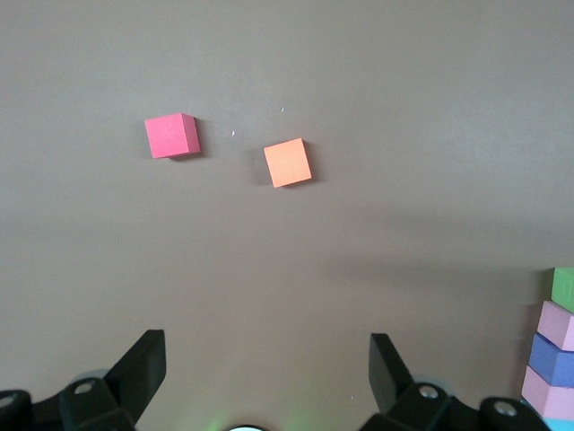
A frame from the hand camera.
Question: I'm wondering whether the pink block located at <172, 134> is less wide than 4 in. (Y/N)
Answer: Y.

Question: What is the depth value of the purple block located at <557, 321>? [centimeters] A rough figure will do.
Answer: 57 cm.

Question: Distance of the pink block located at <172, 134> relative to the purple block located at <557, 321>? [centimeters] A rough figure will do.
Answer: 69 cm.

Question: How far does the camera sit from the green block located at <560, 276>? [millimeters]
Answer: 581 mm.

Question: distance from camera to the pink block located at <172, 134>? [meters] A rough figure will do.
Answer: 0.53 m.

